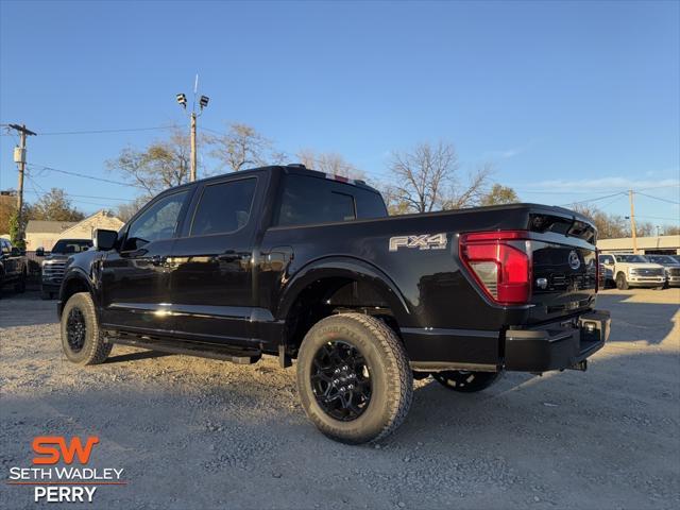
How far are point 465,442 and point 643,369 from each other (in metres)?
3.89

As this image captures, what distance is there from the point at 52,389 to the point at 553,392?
490 centimetres

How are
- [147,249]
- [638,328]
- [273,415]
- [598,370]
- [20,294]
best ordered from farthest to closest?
[20,294]
[638,328]
[598,370]
[147,249]
[273,415]

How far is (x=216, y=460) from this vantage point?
3.15 m

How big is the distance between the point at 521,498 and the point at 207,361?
13.7ft

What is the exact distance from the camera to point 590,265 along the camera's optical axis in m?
3.95

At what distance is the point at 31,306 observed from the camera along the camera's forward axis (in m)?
12.8

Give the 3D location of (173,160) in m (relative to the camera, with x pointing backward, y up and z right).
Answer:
(-37.62, 7.17, -12.69)

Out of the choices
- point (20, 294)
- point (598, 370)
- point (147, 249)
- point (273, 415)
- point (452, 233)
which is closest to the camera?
point (452, 233)

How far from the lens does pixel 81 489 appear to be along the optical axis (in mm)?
2766

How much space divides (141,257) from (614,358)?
6.23 metres

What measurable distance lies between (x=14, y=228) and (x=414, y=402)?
31.9 metres

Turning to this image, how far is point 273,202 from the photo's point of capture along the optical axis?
418 centimetres

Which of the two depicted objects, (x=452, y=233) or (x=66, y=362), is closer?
(x=452, y=233)

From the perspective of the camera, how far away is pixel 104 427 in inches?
146

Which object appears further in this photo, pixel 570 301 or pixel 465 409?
pixel 465 409

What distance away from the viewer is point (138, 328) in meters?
5.05

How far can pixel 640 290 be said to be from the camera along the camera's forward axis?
2228 centimetres

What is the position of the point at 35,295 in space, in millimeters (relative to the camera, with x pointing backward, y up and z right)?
(-16016, -1328, -9886)

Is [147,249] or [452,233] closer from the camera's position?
[452,233]

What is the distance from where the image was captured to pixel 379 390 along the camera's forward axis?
3.26 meters

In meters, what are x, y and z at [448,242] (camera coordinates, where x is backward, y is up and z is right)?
(-3.05, 0.08, 0.67)

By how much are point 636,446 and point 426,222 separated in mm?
2334
